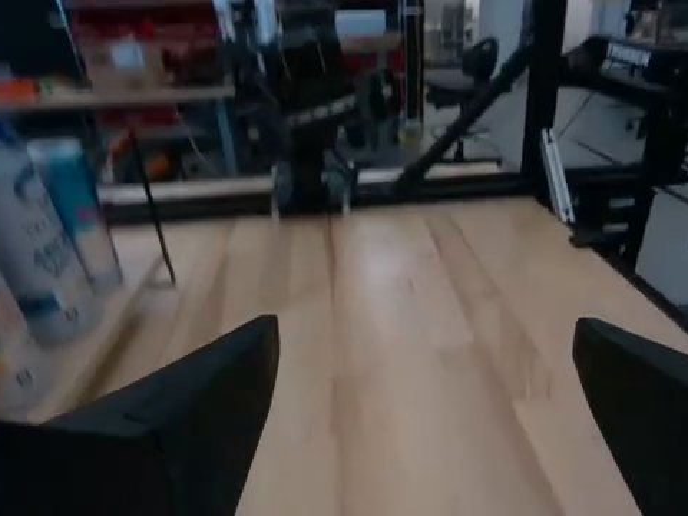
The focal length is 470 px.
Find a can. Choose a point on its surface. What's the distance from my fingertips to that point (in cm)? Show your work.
Where the fingertips would meet: at (440, 343), depth ~ 11.0 cm
Can: at (58, 156), depth ~ 38.7 cm
Forward = object depth - fingertip depth = 38.7 - 11.0 = 27.7 cm
Right of the fingertips ~ -29.6 cm
Down from the fingertips ~ -10.8 cm
Straight-line distance = sqrt(forward**2 + right**2 + down**2) = sqrt(27.7**2 + (-29.6)**2 + (-10.8)**2) = 42.0 cm
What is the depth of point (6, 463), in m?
0.035
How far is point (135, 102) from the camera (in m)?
2.731
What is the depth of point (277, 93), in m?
0.505
